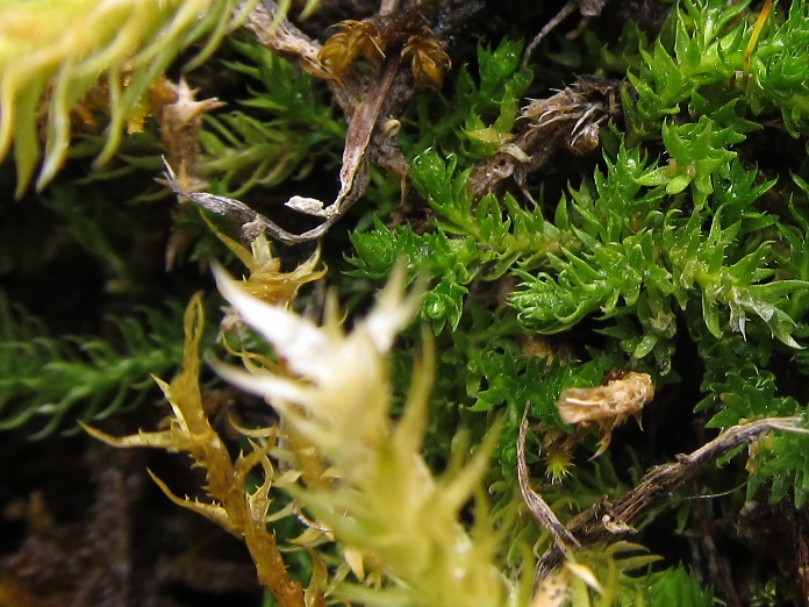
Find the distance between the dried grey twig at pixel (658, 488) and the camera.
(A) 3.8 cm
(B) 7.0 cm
(B) 7.0 cm
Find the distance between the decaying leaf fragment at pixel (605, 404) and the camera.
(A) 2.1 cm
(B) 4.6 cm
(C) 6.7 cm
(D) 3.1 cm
(C) 6.7 cm
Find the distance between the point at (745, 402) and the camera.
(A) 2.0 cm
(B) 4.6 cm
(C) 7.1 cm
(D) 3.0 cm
(C) 7.1 cm
